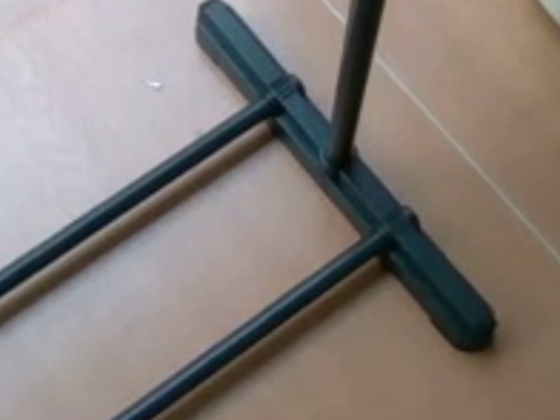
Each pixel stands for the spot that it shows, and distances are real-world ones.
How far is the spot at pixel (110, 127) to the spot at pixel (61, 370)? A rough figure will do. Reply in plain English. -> Looks like 22 cm.
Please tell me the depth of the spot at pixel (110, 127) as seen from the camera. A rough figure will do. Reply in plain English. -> Roughly 82 cm.
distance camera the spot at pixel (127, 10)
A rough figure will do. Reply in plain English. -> It's about 87 cm away.
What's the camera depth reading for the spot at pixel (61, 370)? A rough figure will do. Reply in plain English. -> Roughly 73 cm from the viewpoint.
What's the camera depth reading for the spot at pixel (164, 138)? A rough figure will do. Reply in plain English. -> The spot at pixel (164, 138) sits about 82 cm away.
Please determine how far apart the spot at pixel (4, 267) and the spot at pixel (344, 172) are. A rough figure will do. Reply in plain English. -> Around 29 cm.
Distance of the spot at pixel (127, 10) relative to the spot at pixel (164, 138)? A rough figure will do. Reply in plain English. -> Roughly 14 cm in a straight line.
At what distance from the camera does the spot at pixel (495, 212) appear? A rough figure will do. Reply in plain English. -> That's 82 cm.
